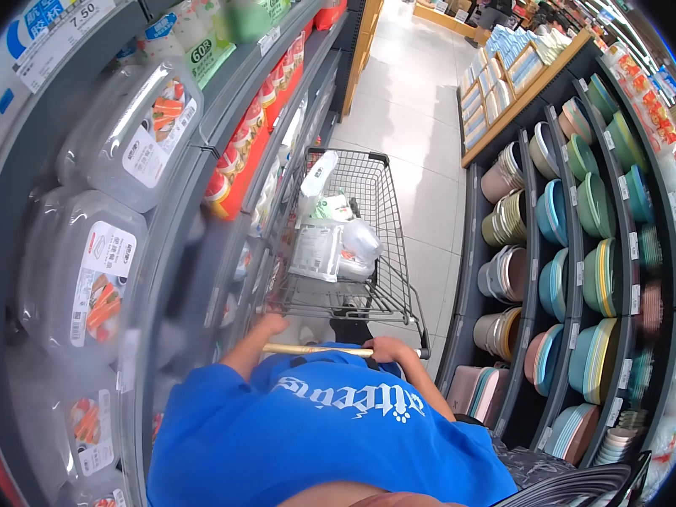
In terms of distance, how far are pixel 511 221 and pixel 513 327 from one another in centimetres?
65.7

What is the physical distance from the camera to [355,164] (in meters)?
1.19

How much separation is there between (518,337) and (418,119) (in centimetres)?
204.1

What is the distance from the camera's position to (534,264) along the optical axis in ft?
3.59

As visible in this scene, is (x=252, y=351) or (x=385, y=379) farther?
(x=252, y=351)

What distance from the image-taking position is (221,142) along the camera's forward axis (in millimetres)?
371

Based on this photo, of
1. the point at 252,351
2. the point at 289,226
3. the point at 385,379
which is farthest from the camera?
the point at 289,226

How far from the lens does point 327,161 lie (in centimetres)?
105.3

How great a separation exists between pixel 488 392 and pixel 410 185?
5.031ft

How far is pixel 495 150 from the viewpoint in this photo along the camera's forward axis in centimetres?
160.3

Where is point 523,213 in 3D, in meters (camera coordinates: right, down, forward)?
(1.112, -0.251, 1.260)

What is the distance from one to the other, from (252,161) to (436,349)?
168.4cm

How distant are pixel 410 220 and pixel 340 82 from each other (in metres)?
1.11

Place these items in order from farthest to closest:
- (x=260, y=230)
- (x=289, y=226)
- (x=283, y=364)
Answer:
(x=289, y=226) → (x=260, y=230) → (x=283, y=364)

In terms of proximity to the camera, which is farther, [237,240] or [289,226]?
[289,226]

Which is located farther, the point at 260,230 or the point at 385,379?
the point at 260,230

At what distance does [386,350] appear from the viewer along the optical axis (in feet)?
2.03

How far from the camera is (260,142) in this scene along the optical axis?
0.63 metres

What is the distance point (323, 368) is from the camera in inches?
19.15

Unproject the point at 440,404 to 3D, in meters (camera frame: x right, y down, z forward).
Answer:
(0.229, 0.328, 0.470)

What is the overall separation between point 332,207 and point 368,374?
0.93 m

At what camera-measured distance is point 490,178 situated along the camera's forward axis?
1728mm

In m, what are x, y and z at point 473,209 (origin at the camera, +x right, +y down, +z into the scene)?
(1.048, -0.344, 1.803)
